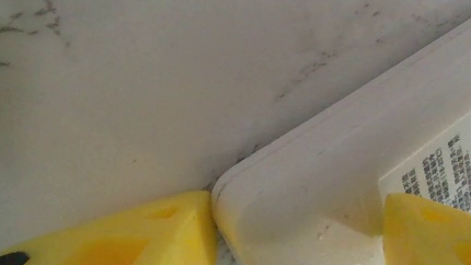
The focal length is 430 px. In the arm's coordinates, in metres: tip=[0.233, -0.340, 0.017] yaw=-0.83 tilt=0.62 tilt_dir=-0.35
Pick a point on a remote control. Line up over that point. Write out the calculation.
Remote control: at (385, 160)
Spot straight below the gripper: (299, 213)
Offset right in the image ≈ 0.014 m
Offset up in the image ≈ 0.013 m
Image right, in the arm's axes = (cos(yaw), sin(yaw)) = (cos(-0.83), sin(-0.83)) = (0.675, -0.738)
Image up, in the arm's axes = (-sin(yaw), cos(yaw)) = (0.738, 0.675)
Move = offset right × image right + offset up × image up = 0.014 × (0.675, -0.738) + 0.013 × (0.738, 0.675) = (0.019, -0.002) m
Goal = tip + move = (0.233, -0.340) + (0.019, -0.002) = (0.252, -0.342) m
Distance to move = √(0.019² + (-0.002)²) = 0.019 m
Lined up before moving (within 0.02 m)? 0.019 < 0.02, so yes
